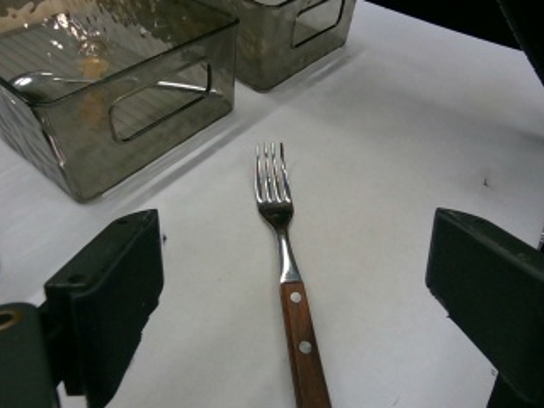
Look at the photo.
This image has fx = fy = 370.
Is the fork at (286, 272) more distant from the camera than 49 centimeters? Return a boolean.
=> false
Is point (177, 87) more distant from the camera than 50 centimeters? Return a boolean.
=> false
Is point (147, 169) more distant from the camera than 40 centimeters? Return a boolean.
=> false
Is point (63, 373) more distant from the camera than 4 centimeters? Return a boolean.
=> true
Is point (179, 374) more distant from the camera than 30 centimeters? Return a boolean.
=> false
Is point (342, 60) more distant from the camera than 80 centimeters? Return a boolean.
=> false
